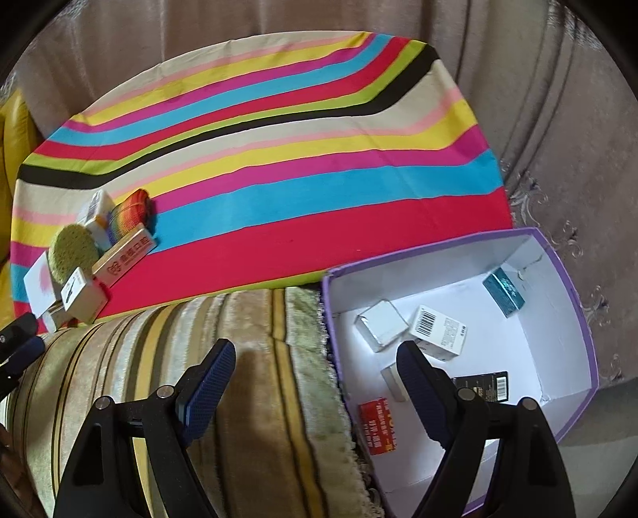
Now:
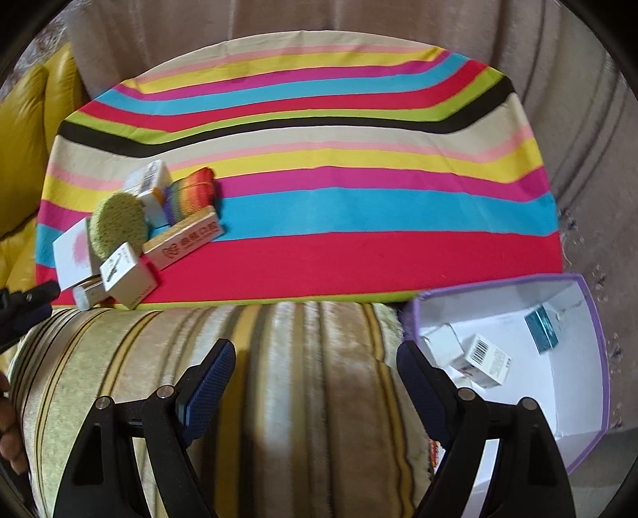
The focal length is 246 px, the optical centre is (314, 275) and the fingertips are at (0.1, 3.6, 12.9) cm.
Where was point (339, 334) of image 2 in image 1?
[234, 317]
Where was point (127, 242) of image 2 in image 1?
[79, 267]
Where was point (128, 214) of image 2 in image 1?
[79, 242]
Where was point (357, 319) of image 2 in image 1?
[258, 303]
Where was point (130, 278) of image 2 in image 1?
[83, 298]
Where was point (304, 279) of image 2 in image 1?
[219, 274]
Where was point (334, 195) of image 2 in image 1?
[251, 193]
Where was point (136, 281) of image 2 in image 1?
[89, 299]
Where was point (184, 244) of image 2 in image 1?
[124, 261]
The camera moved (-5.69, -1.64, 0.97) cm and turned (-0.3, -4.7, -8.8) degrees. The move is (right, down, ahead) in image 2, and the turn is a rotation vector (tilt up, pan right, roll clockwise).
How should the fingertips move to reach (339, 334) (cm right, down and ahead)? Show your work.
Same point in image 1: (234, 317)
Lens distortion: small
Corrected for the turn = (234, 317) rotated by (0.3, 4.7, 8.8) degrees = (251, 304)
Disparity in x = 251 - 339 = -88 px
Pixels from centre = 251 - 314 = -63 px
Depth = (focal length * move right - pixels from centre * move ahead) / disparity = (246 * (-5.69) - (-63) * 0.97) / (-88) = (-1399.74 - (-61.11)) / (-88) = -1338.63 / (-88) = 15.2 cm
Right of the camera ≈ 1.6 cm
Down from the camera ≈ 3.8 cm
Offset = (right, down, depth) - fingertips = (1.6, 3.8, 15.2) - (0.1, 3.6, 12.9) = (1.5, 0.2, 2.3) cm
Would the fingertips close on that exact spot? no
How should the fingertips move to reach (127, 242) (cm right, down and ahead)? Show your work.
Same point in image 1: (79, 267)
Lens distortion: too large to triangulate
Estimated depth ≈ 18.5 cm
Right of the camera ≈ -18.0 cm
Down from the camera ≈ -3.2 cm
Offset = (right, down, depth) - fingertips = (-18.0, -3.2, 18.5) - (0.1, 3.6, 12.9) = (-18.1, -6.8, 5.6) cm
Would the fingertips close on that exact spot? no
